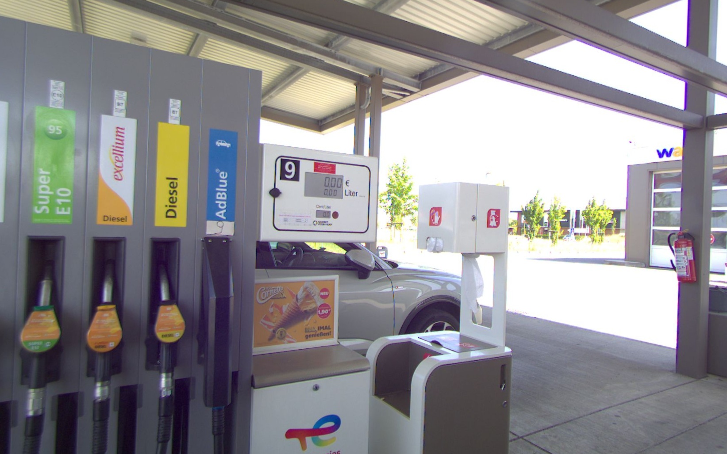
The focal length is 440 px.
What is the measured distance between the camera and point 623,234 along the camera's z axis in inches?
694

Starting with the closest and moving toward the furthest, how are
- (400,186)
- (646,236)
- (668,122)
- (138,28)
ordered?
1. (138,28)
2. (668,122)
3. (646,236)
4. (400,186)

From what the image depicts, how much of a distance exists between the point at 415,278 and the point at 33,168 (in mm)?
3020

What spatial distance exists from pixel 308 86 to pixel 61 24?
79cm

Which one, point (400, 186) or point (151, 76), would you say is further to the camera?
point (400, 186)

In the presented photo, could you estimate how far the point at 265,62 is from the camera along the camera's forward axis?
60.6 inches

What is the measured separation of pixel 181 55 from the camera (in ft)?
4.35

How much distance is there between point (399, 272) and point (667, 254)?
9.20 feet

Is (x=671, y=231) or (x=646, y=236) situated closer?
(x=671, y=231)

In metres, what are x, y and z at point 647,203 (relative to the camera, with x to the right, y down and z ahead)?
(10.87, -0.86, 17.10)

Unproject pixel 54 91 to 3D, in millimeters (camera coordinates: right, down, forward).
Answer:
(-835, -352, 1142)

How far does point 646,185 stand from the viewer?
1704 centimetres

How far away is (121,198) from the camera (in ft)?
4.56

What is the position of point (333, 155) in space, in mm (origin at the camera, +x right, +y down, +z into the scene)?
(-115, -254, 1612)

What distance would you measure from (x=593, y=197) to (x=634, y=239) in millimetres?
33847

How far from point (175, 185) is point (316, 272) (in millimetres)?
2020

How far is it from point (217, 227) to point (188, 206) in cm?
16

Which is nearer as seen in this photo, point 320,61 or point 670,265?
point 320,61

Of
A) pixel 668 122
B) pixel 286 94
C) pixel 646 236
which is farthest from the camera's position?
pixel 646 236

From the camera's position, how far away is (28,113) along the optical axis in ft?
3.68

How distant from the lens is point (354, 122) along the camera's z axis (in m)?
10.5

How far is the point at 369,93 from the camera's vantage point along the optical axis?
1790 mm

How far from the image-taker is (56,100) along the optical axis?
116cm
